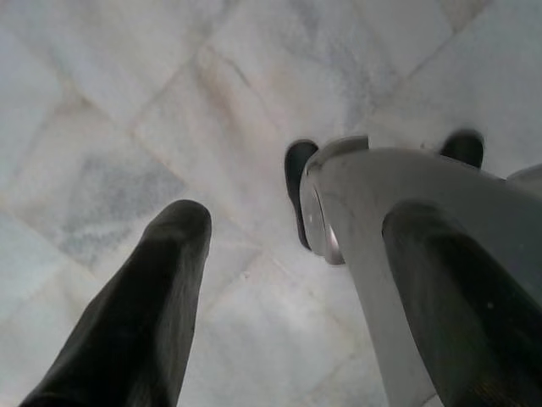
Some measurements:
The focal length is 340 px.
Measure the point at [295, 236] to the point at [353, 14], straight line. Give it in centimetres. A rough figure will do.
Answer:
It comes to 37 centimetres.
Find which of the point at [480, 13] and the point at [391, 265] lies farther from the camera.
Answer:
Farther: the point at [480, 13]
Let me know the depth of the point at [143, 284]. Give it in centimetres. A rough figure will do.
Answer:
Around 6 centimetres.
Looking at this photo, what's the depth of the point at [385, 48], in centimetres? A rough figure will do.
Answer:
Somewhere near 54 centimetres.
